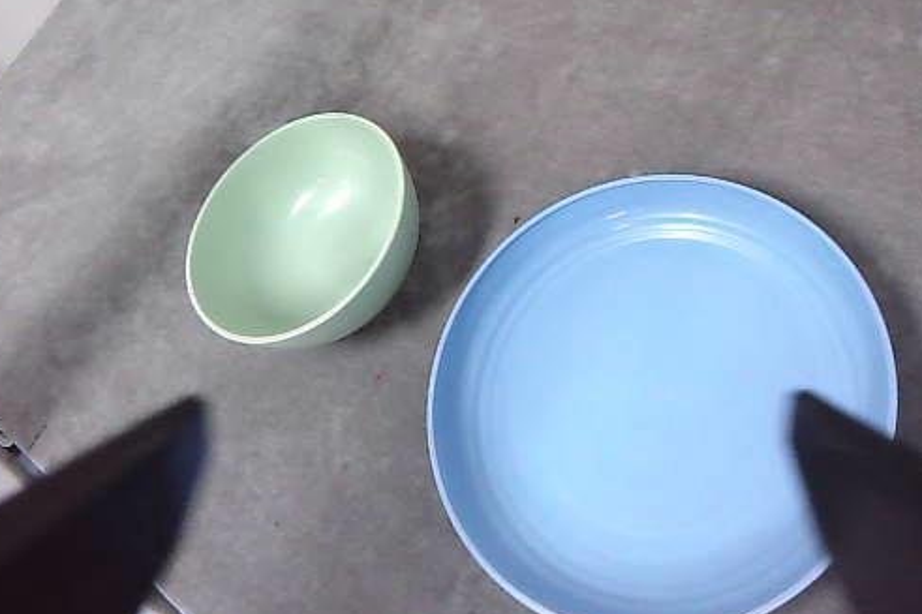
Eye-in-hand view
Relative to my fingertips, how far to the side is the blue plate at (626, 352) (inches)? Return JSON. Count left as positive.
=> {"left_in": -2}
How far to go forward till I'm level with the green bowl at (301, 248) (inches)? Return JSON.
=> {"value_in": 14}
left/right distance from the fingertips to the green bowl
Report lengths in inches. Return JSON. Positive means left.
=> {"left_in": 5}
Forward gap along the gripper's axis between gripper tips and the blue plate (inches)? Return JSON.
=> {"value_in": 9}
